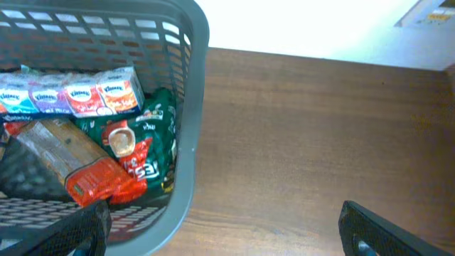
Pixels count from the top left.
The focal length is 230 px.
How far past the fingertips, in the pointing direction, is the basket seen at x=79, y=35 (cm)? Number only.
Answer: 30.7
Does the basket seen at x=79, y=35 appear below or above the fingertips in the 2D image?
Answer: above
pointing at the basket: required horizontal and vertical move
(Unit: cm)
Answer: left: 22.8, up: 5.3
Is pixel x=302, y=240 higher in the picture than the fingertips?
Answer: no
